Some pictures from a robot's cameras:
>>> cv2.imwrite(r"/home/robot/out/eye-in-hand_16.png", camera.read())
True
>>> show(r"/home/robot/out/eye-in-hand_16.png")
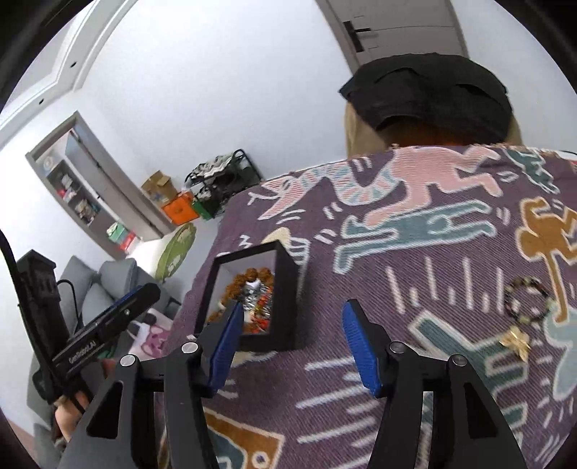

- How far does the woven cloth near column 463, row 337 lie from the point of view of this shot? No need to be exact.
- 0.15 metres.
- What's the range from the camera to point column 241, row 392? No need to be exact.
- 0.21 metres.
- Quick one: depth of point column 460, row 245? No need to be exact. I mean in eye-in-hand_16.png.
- 0.21 metres.
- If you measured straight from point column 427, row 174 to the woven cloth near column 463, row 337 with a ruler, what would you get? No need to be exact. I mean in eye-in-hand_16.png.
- 0.26 metres.
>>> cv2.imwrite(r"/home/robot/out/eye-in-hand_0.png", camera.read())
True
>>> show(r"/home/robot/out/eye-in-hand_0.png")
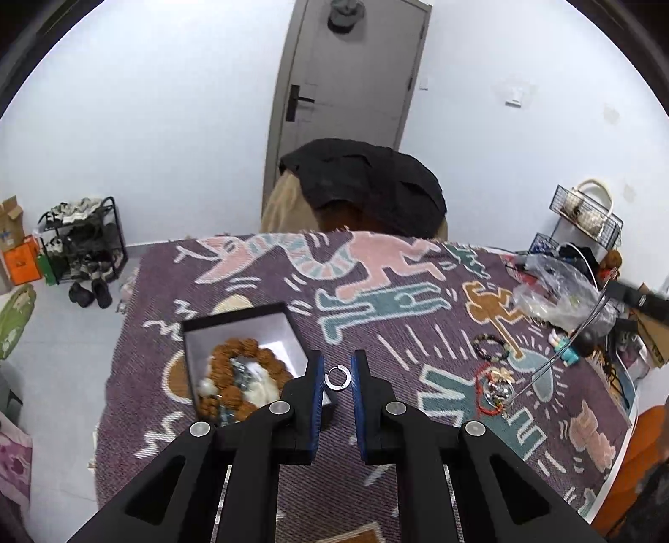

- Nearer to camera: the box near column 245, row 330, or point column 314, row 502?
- Point column 314, row 502.
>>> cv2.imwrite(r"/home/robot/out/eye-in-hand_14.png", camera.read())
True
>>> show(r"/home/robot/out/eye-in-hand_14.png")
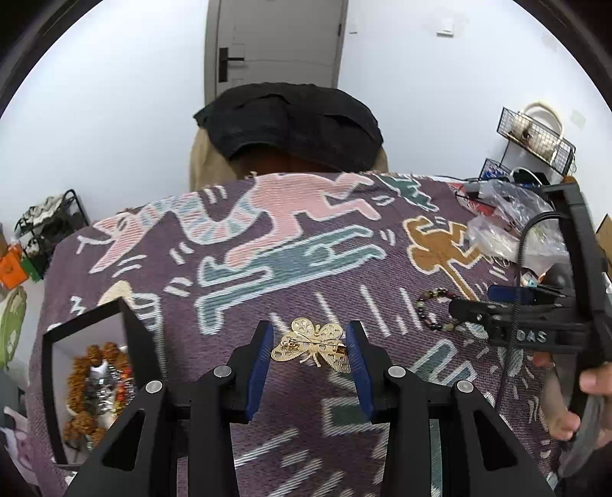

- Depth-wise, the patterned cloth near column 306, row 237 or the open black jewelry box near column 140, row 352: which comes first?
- The open black jewelry box.
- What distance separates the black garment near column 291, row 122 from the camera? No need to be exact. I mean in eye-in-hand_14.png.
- 0.49 metres.
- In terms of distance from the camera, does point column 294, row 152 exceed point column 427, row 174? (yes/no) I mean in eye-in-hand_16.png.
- Yes.
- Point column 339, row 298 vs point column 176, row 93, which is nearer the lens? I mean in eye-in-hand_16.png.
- Point column 339, row 298.
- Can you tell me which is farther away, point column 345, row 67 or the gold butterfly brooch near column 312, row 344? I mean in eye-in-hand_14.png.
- Point column 345, row 67.
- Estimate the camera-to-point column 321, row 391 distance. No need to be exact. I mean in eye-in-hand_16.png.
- 0.19 metres.
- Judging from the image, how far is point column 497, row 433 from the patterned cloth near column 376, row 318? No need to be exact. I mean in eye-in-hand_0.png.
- 0.22 metres.
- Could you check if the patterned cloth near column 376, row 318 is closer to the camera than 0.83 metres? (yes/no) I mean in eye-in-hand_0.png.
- Yes.
